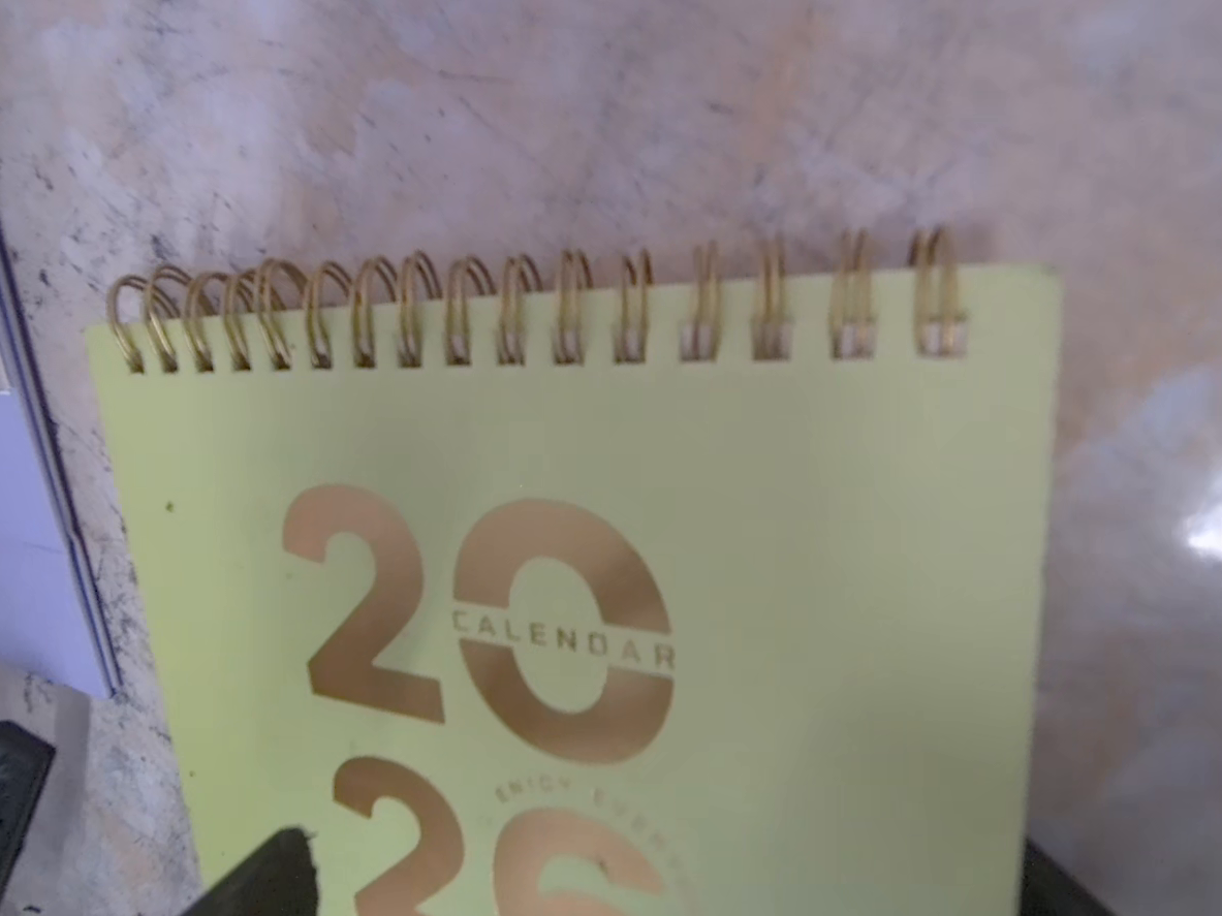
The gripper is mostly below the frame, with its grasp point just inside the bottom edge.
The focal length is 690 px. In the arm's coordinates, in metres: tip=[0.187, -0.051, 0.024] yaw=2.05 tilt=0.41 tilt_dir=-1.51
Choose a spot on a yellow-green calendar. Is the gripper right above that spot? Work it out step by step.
Yellow-green calendar: at (589, 566)
Where the gripper would land: (660, 874)
Offset right in the picture ≈ -0.011 m
Offset up in the picture ≈ 0.042 m
Picture right, in the arm's axes = (cos(yaw), sin(yaw)) = (cos(2.05), sin(2.05)) = (-0.461, 0.887)
Picture up, in the arm's axes = (-sin(yaw), cos(yaw)) = (-0.887, -0.461)
Move = offset right · picture right + offset up · picture up = -0.011 · (-0.461, 0.887) + 0.042 · (-0.887, -0.461) = (-0.032, -0.029) m
Goal = tip + move = (0.187, -0.051) + (-0.032, -0.029) = (0.155, -0.080) m
Distance to move = √((-0.032)² + (-0.029)²) = 0.043 m
Lined up (within 0.02 m)? 0.043 ≥ 0.02, so no
